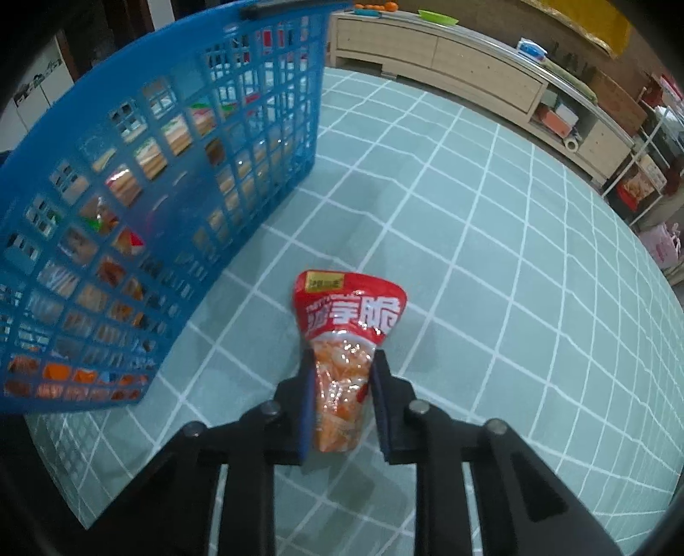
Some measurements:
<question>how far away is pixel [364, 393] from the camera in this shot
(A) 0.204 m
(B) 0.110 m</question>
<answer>B</answer>
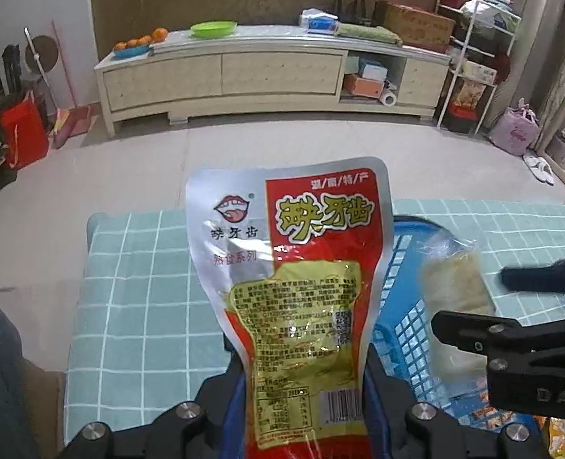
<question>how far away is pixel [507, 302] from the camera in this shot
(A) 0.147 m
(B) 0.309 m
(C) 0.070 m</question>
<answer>B</answer>
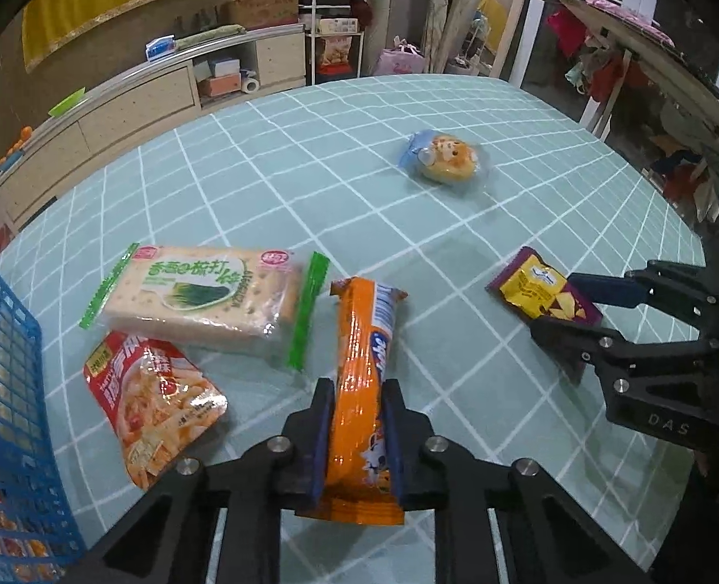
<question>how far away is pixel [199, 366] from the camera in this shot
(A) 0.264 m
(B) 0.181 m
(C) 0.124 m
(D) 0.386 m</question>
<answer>C</answer>
